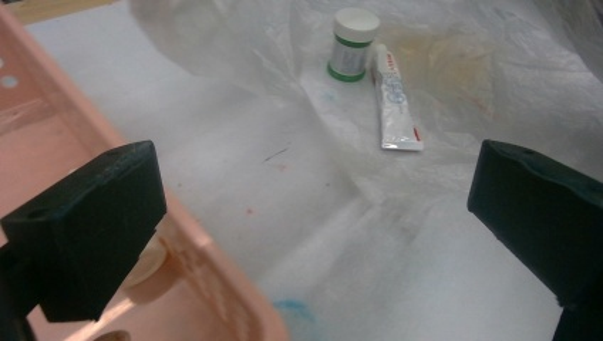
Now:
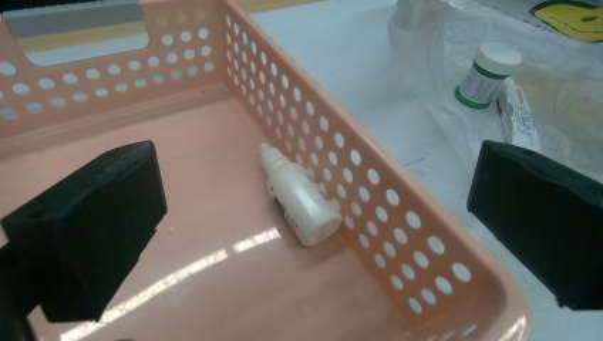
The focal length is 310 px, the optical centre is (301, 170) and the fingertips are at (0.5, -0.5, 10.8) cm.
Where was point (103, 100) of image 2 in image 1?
out of view
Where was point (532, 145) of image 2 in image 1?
[401, 114]
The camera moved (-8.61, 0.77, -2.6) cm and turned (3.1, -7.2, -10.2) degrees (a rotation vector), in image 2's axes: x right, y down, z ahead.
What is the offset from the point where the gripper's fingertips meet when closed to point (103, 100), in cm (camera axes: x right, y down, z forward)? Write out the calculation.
Same point in image 1: out of view, so can't triangulate
Estimated depth ≈ 24.9 cm
Right of the camera ≈ -16.2 cm
Down from the camera ≈ -5.8 cm
Offset = (right, down, depth) − fingertips = (-16.2, -5.8, 24.9) − (0.5, -0.5, 10.8) = (-16.7, -5.3, 14.1) cm
Between the fingers? no
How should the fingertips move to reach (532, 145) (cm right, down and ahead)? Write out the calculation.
Same point in image 1: (401, 114)
Lens distortion: small
Corrected for the turn = (401, 114) rotated by (-3.1, 7.2, 10.2) degrees = (452, 152)
Disparity in x = 452 − 532 = -80 px
Pixels from centre = 452 − 301 = 151 px
Depth = (focal length × move right − pixels from centre × move ahead) ÷ disparity = (310 × (-8.61) − 151 × (-2.6)) ÷ (-80) = (-2669.1 − (-392.6)) ÷ (-80) = -2276.5 ÷ (-80) = 28.5 cm
Right of the camera ≈ 21.5 cm
Down from the camera ≈ -2.4 cm
Offset = (right, down, depth) − fingertips = (21.5, -2.4, 28.5) − (0.5, -0.5, 10.8) = (21.0, -1.9, 17.7) cm
Between the fingers? no
